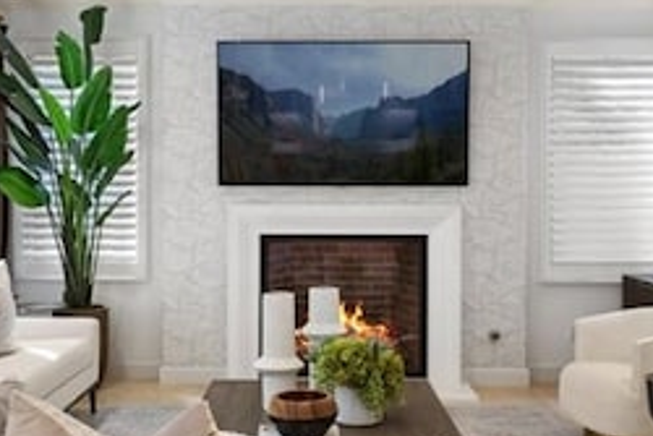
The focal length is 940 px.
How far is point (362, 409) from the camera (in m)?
3.32
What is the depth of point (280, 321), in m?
3.45
